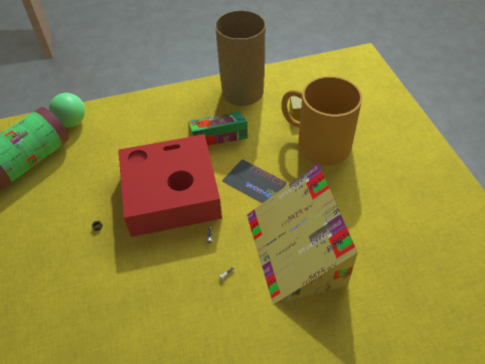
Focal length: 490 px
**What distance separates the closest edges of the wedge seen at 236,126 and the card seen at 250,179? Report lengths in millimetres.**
43

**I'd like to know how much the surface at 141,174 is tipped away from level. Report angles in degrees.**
0

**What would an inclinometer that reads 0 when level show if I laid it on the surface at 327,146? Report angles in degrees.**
90

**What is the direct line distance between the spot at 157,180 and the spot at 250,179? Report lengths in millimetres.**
143

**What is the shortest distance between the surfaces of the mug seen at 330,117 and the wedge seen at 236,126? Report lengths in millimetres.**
58

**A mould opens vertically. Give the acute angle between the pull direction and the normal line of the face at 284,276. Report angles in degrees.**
40

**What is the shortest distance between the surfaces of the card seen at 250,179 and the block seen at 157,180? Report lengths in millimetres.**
13

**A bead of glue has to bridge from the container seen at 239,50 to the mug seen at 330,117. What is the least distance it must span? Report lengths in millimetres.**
74

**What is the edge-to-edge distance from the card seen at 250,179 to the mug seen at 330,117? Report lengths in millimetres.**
58

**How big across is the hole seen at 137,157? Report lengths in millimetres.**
29

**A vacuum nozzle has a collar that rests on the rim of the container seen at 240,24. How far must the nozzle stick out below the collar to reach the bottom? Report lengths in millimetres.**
133

